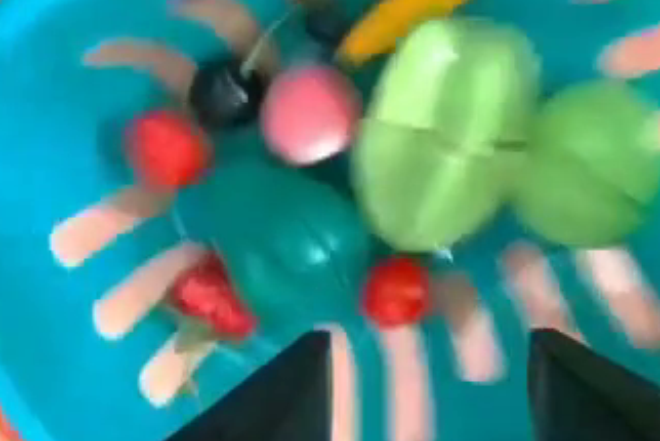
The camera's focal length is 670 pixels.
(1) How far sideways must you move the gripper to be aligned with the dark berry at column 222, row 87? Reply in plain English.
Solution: Just about 59 millimetres to the left.
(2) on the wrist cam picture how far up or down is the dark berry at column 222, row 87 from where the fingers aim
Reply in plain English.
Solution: Looks like 28 millimetres up.
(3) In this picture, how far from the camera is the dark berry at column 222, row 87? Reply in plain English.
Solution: 212 millimetres, roughly.
